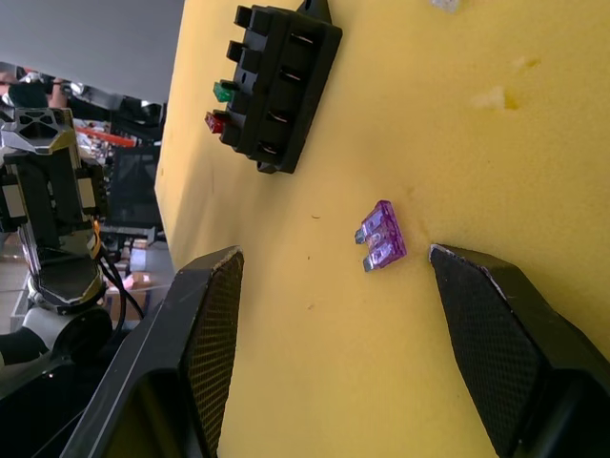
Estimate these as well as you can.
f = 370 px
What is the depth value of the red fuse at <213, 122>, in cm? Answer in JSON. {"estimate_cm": 17.1}
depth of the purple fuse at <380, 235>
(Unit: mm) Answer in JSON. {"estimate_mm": 115}
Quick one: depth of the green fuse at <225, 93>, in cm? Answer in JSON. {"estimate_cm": 16.4}
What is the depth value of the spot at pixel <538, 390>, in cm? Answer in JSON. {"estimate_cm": 6.1}
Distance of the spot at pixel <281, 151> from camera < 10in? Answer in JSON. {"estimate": true}
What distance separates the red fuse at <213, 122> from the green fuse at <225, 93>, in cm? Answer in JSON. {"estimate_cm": 1.5}
